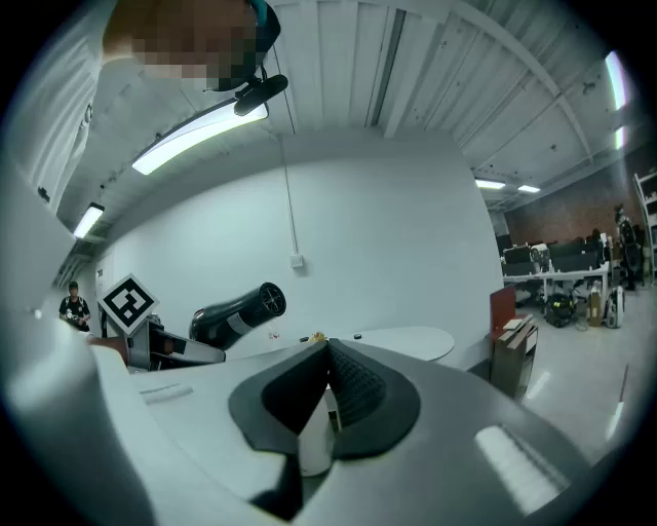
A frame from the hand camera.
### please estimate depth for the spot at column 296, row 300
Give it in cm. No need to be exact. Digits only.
108

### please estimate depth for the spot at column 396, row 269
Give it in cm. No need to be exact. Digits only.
109

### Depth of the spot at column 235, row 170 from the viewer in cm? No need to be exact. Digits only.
124

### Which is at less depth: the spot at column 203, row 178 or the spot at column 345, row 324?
spot at column 345, row 324

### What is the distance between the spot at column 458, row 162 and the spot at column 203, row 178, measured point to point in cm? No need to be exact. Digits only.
270

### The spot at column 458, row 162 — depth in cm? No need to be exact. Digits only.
120

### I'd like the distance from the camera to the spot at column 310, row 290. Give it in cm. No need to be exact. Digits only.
109

